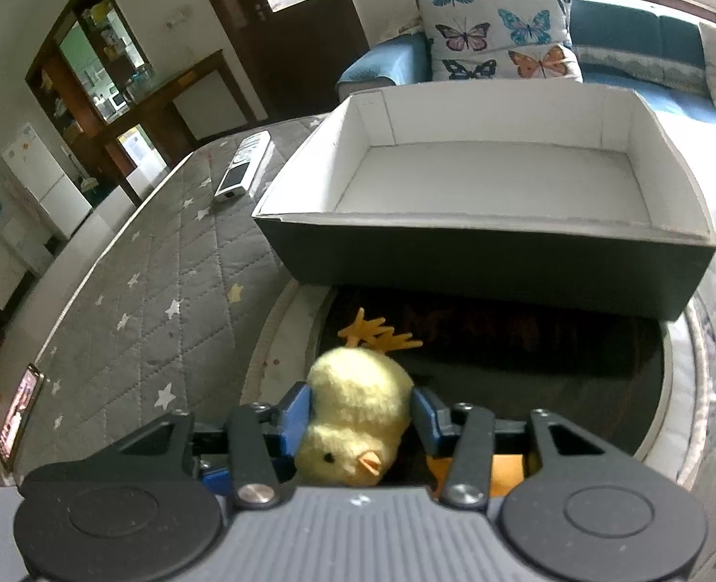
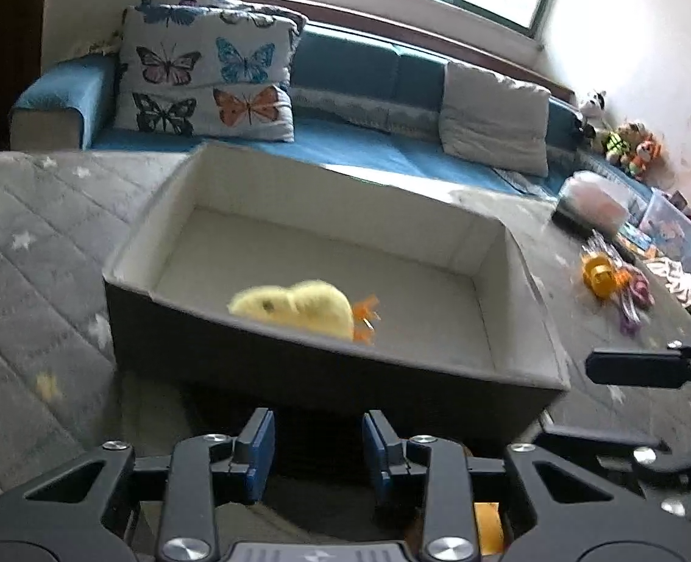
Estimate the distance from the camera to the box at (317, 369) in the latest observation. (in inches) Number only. 9.4
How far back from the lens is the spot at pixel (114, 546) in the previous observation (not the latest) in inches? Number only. 1.3
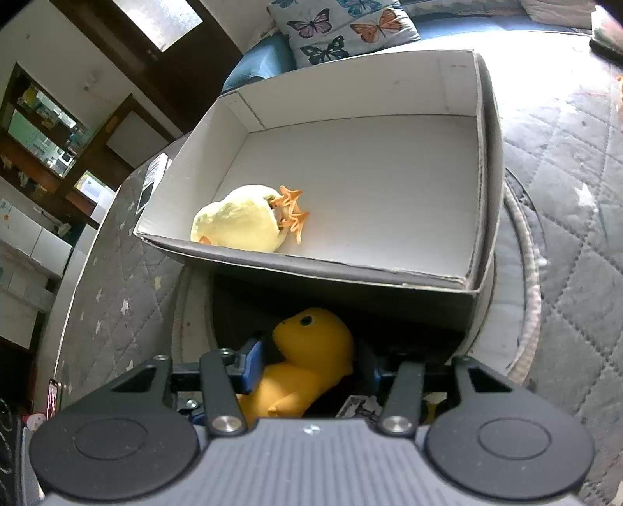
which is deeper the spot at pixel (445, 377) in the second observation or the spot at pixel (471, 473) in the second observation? spot at pixel (445, 377) in the second observation
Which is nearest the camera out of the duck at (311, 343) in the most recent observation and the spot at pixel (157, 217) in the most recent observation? duck at (311, 343) in the most recent observation
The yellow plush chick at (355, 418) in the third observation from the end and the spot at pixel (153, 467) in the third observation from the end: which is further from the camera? yellow plush chick at (355, 418) in the third observation from the end
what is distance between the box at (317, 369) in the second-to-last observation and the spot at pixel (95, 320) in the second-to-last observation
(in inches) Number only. 6.4
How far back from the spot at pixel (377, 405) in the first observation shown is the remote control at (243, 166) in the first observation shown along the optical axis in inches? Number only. 11.8
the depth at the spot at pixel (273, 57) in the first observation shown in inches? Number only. 79.5
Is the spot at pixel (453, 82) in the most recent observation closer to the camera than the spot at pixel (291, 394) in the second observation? Yes.
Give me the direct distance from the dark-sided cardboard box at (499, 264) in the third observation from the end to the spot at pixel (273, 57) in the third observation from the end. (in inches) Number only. 99.5
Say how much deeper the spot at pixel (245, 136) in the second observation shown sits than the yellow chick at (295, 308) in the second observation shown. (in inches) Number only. 46.3
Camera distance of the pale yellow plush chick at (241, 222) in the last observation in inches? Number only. 7.5
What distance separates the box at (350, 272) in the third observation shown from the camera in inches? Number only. 4.7
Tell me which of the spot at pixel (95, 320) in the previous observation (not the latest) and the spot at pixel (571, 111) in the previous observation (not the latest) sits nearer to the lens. spot at pixel (95, 320) in the previous observation (not the latest)
